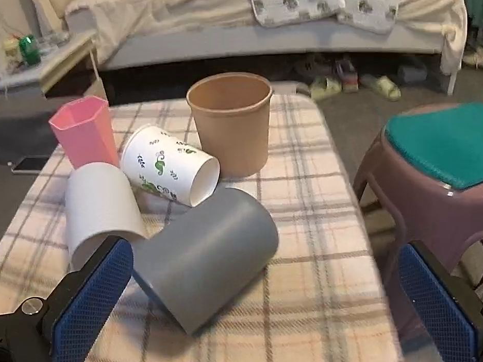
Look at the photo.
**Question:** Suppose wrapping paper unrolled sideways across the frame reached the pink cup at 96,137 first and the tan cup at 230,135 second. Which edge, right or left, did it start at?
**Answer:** Left

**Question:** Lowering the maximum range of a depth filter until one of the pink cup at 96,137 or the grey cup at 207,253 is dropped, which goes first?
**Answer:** The pink cup

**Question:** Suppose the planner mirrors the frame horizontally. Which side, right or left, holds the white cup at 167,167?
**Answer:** Right

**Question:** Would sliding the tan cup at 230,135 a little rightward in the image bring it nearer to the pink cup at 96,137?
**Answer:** No

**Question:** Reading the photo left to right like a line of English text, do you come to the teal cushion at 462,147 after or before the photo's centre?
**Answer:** After

